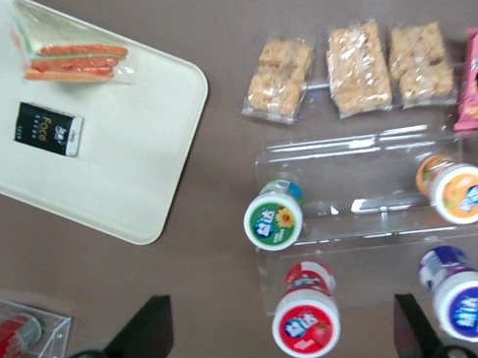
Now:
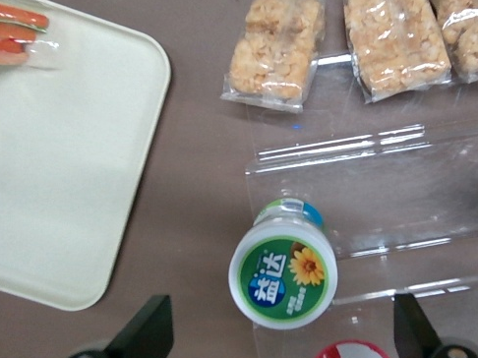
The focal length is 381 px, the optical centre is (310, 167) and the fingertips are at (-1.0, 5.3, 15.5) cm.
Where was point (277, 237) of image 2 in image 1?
[270, 201]
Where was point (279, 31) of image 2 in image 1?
[281, 68]
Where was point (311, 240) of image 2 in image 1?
[288, 204]
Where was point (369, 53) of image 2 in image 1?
[340, 85]
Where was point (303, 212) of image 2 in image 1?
[288, 189]
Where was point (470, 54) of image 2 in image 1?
[405, 90]
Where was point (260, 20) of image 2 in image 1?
[269, 60]
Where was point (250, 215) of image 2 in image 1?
[257, 188]
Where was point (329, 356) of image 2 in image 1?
[296, 267]
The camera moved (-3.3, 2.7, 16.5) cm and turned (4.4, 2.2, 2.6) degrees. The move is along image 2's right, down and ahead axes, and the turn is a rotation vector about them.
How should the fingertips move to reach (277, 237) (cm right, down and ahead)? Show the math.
Match in image 1: (270, 201)
Lens distortion: small
With the camera's turn undone = (270, 201) rotated by (-4.4, -2.2, -2.6) degrees = (257, 233)
Shift in x = 257 - 277 = -20 px
Pixels from centre = 257 - 310 = -53 px
Depth = (focal length · move right - pixels from centre · move ahead) / shift = (381 · (-3.3) - (-53) · 16.5) / (-20) = (-1257.3 - (-874.5)) / (-20) = -382.8 / (-20) = 19.1 cm
Right of the camera = (x - centre x) · depth / focal length = (277 - 310) · 19.1 / 381 = -1.7 cm
Down from the camera = (y - centre y) · depth / focal length = (237 - 167) · 19.1 / 381 = 3.5 cm
From the fingertips = (right, down, depth) - fingertips = (-1.7, 3.5, 19.1) - (-1.0, 5.3, 15.5) = (-0.7, -1.8, 3.6) cm
Would the fingertips close on that exact spot? no
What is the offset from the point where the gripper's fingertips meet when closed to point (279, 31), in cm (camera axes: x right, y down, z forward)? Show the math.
Match in image 1: (281, 68)
Lens distortion: small
With the camera's turn undone = (281, 68) rotated by (-4.4, -2.2, -2.6) degrees = (263, 100)
Shift in y = 100 - 31 = 69 px
Pixels from centre = 100 - 167 = -67 px
Depth = (focal length · move down - pixels from centre · move ahead) / shift = (381 · 2.7 - (-67) · 16.5) / 69 = (1028.7 - (-1105.5)) / 69 = 2134.2 / 69 = 30.9 cm
Right of the camera = (x - centre x) · depth / focal length = (279 - 310) · 30.9 / 381 = -2.5 cm
Down from the camera = (y - centre y) · depth / focal length = (31 - 167) · 30.9 / 381 = -11.0 cm
From the fingertips = (right, down, depth) - fingertips = (-2.5, -11.0, 30.9) - (-1.0, 5.3, 15.5) = (-1.5, -16.3, 15.4) cm
Would the fingertips close on that exact spot? no
